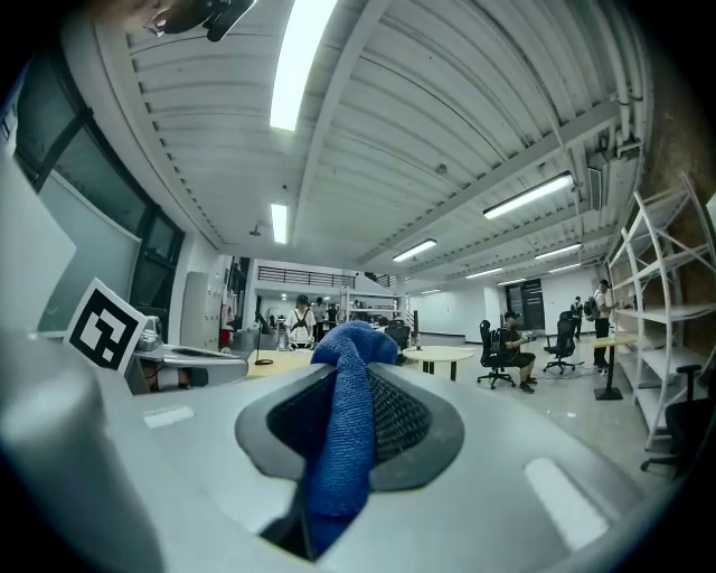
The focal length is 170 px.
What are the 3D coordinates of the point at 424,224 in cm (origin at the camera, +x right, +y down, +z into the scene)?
(106.4, -90.0, 248.1)

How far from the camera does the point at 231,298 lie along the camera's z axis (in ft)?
11.774

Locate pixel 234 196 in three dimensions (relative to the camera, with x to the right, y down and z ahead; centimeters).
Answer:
(-174.2, -120.3, 192.4)

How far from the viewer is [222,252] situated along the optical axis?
3.324 meters

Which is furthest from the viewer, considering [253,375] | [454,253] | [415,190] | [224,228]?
[454,253]

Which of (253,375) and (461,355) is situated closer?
(253,375)

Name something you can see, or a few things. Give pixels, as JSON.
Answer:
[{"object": "blue cloth", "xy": [342, 442]}]

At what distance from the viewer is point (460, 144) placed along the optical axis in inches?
47.58

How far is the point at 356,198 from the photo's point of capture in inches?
84.71

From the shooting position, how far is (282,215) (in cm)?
190.9

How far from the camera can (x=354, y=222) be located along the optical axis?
2741 millimetres

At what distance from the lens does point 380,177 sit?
1.762 metres

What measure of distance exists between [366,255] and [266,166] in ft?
9.636

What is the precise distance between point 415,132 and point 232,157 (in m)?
1.859

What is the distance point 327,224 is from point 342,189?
3.023ft

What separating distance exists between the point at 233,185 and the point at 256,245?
81.35 inches

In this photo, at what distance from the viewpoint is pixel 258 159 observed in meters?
1.404

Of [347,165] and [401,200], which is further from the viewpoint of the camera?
[401,200]
